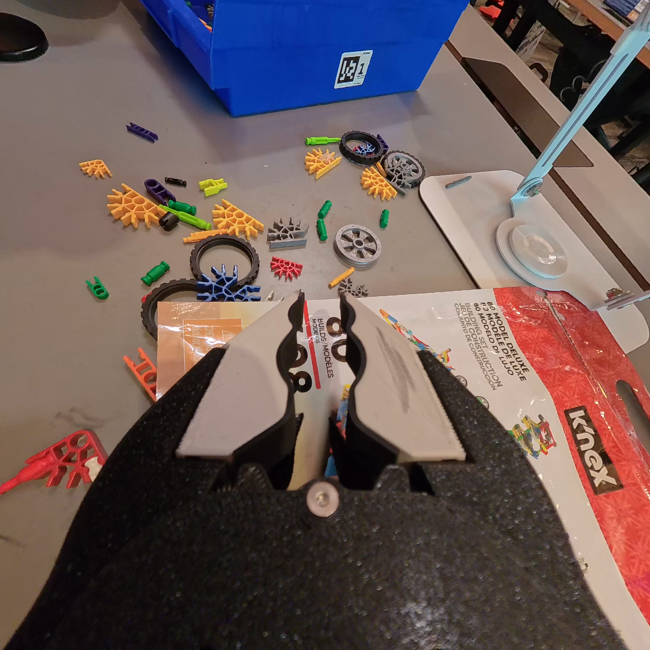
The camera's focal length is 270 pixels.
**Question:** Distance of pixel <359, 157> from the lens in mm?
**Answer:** That's 262 millimetres.

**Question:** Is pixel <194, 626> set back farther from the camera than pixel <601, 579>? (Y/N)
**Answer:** N

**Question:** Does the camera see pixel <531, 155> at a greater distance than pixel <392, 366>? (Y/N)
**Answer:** Y

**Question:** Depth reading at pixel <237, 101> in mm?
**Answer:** Somewhere near 242 millimetres.

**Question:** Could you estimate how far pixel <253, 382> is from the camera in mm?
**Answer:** 82 millimetres, roughly.

